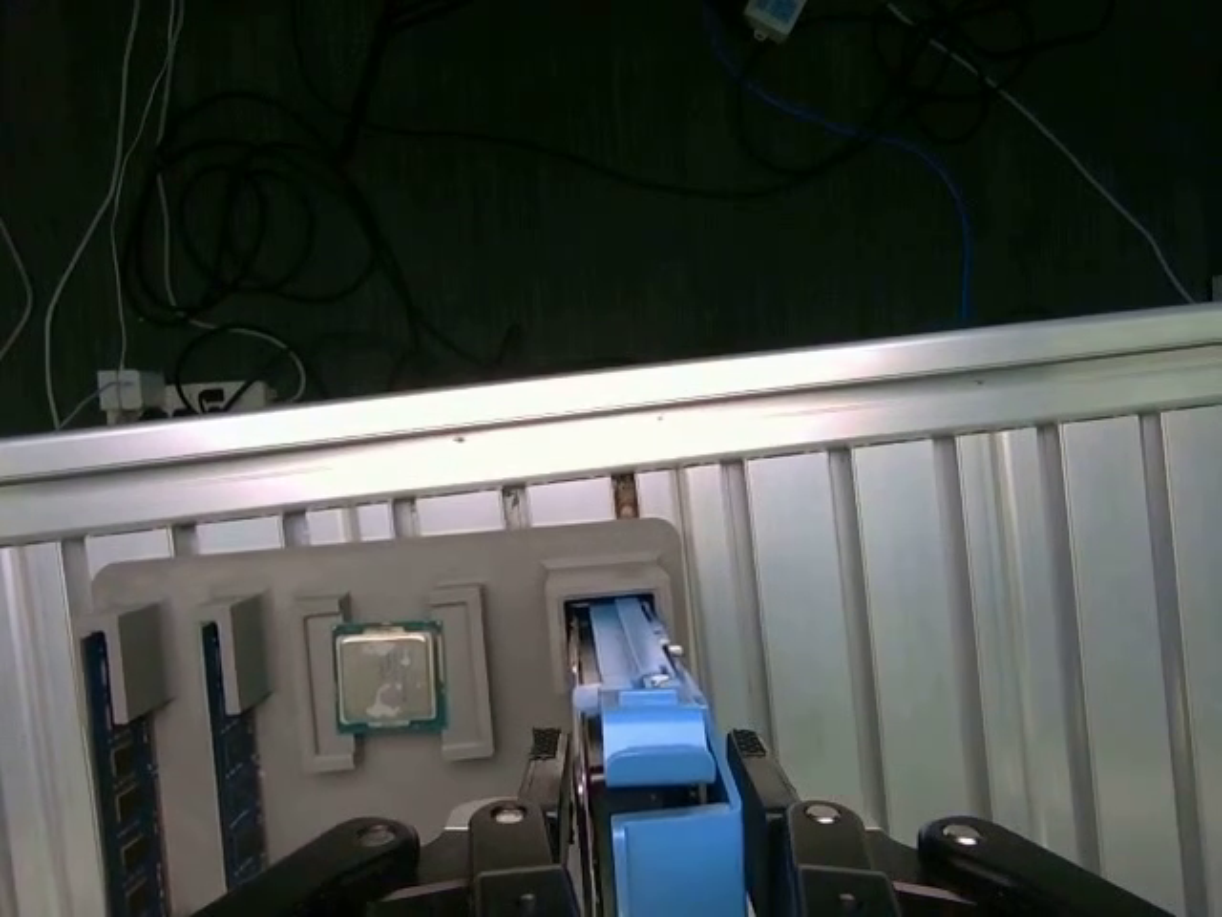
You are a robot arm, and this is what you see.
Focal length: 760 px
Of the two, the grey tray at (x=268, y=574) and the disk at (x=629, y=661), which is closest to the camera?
disk
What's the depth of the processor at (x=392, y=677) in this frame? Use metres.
0.253
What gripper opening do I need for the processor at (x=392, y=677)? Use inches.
1.4
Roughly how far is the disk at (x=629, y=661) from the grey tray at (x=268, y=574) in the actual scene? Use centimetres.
15.5
